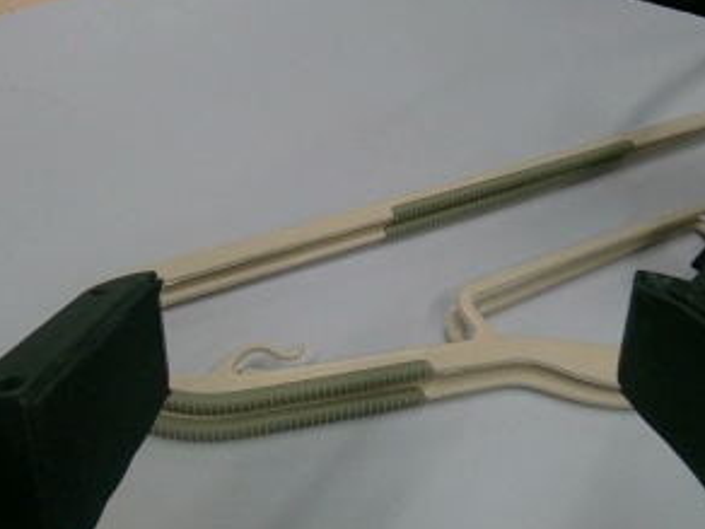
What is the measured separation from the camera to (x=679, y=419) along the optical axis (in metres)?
0.083

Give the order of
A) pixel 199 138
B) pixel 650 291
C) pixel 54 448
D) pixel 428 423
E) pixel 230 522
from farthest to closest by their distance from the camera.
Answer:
1. pixel 199 138
2. pixel 428 423
3. pixel 230 522
4. pixel 650 291
5. pixel 54 448

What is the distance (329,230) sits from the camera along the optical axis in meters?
0.231

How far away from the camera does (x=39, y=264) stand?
0.212 metres

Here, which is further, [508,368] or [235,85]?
[235,85]

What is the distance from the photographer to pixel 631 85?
1.157 feet

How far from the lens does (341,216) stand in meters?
0.238

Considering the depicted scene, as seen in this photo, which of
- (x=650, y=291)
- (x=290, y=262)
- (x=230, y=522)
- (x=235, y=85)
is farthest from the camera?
(x=235, y=85)

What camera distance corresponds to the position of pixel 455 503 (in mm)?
163

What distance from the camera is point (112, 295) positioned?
3.30 inches

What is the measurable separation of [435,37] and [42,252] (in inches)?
11.72

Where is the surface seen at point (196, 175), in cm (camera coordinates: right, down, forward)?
(-7.7, -4.4, 25.8)

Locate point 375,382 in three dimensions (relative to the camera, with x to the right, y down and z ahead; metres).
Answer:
(0.008, 0.040, 0.179)

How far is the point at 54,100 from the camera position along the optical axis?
292mm

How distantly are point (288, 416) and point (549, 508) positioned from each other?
3.43 inches

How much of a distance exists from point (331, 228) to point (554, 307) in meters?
0.099

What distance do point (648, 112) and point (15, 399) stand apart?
371 millimetres

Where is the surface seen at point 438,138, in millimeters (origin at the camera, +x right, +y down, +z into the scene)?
(48, -70, 295)

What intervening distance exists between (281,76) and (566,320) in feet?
0.735

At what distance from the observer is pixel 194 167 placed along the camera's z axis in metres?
0.262

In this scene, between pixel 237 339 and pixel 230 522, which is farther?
pixel 237 339

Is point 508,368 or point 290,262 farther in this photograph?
point 290,262

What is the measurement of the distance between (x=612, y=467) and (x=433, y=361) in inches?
2.65
